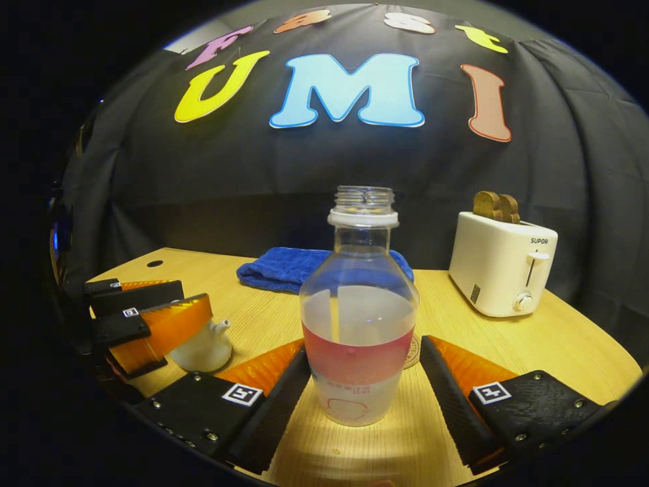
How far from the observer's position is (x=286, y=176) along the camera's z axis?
17.92 inches

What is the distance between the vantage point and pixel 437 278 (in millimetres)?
416

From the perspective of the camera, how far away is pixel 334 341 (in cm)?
8.3

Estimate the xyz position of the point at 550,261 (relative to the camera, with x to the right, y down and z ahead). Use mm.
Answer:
(323, 27, 179)

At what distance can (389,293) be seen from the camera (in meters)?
0.08

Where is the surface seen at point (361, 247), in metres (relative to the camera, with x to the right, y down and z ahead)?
(0.015, 0.002, 0.087)

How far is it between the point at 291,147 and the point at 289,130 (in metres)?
0.05

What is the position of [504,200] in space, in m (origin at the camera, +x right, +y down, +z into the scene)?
(0.302, -0.089, 0.266)

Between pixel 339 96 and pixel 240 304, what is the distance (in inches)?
20.71

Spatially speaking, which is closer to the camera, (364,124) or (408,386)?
(408,386)

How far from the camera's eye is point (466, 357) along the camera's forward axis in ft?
0.28

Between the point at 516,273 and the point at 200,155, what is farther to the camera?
the point at 200,155

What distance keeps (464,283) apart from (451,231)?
0.17 m

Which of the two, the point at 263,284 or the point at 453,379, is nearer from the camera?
the point at 453,379

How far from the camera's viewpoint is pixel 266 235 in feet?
1.67

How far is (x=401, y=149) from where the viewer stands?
40.6 cm

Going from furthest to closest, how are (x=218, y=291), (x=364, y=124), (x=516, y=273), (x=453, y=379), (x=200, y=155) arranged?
(x=200, y=155)
(x=364, y=124)
(x=218, y=291)
(x=516, y=273)
(x=453, y=379)

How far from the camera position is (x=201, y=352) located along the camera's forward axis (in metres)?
0.16

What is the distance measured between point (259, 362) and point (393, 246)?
0.42 m

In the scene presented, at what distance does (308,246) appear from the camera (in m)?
0.50

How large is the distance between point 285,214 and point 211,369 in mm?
389

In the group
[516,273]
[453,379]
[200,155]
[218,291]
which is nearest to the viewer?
[453,379]

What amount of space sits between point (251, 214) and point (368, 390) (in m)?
0.48
